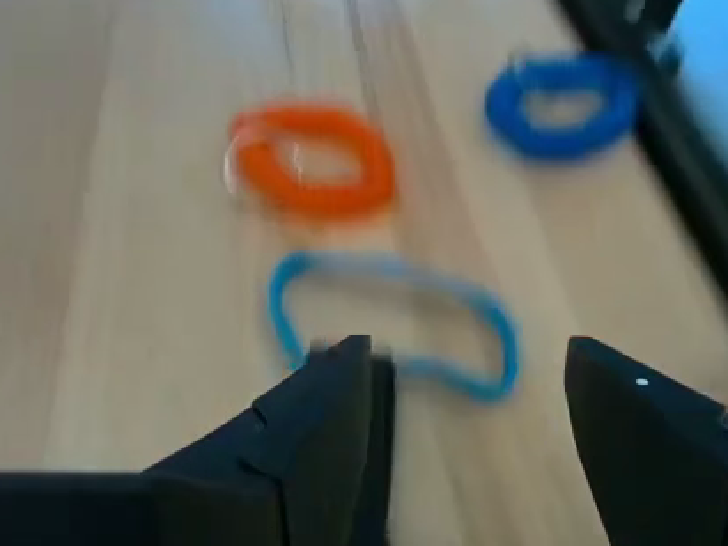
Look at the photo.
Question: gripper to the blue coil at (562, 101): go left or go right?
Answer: Right.

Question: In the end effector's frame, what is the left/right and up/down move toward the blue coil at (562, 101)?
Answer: Right 4.5cm and up 3.9cm.

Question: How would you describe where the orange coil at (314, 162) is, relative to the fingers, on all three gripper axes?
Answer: Left 4.4cm, up 2.1cm and forward 9.6cm.

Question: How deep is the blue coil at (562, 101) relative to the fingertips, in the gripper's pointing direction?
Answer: 12.8cm.

